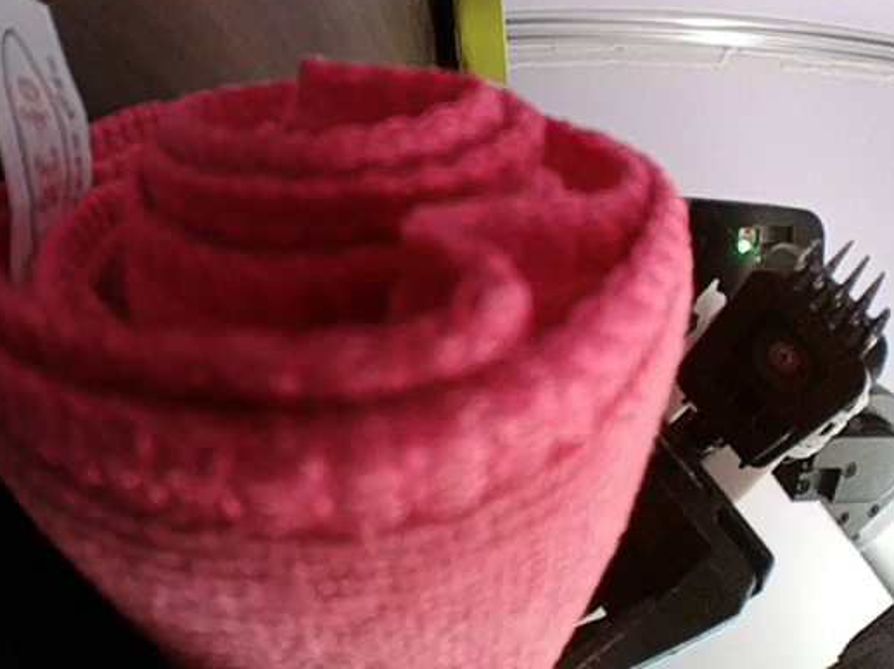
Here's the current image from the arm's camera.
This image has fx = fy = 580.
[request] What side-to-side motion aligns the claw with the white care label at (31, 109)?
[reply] 4.1 centimeters to the left
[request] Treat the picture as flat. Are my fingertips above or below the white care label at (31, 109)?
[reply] below
